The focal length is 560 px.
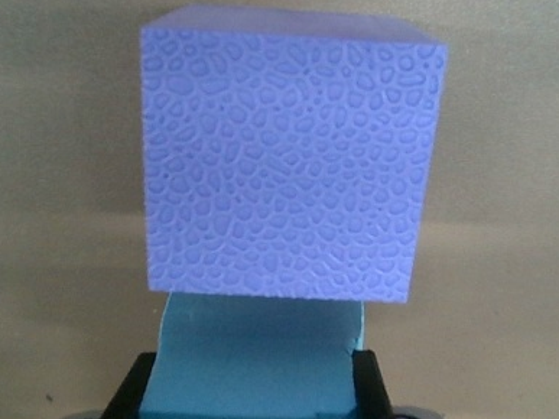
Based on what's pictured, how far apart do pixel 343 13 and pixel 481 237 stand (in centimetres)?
8.9

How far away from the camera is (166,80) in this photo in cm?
10.7

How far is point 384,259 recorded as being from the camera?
0.400 ft

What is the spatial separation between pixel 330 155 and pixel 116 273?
4.47 inches

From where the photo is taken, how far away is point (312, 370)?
0.479 feet

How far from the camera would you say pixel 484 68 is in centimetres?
16.4

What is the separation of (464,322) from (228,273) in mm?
114

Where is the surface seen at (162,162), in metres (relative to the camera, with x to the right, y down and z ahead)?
(-0.024, -0.010, 0.114)

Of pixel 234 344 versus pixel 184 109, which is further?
pixel 234 344

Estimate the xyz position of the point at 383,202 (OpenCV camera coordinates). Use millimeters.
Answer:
(22, -1, 116)

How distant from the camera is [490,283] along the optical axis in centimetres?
19.6

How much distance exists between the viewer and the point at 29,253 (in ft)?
0.64

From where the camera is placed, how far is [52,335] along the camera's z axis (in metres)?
0.21

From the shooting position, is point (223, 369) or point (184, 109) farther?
point (223, 369)

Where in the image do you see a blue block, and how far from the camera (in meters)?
(246, 400), 0.136 meters

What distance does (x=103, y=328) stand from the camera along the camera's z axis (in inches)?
8.18

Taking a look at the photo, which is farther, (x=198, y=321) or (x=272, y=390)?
(x=198, y=321)

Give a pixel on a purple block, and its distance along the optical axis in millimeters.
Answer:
[288, 172], 114 millimeters
